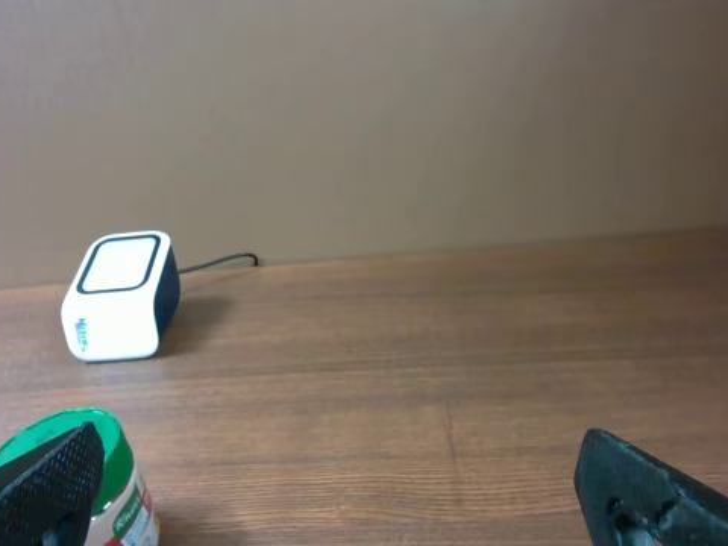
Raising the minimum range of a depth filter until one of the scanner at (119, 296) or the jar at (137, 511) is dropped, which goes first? The jar
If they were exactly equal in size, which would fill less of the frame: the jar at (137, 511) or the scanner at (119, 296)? The scanner
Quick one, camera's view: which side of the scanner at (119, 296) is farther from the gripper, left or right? Left
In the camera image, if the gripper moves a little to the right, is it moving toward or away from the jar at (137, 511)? Away from
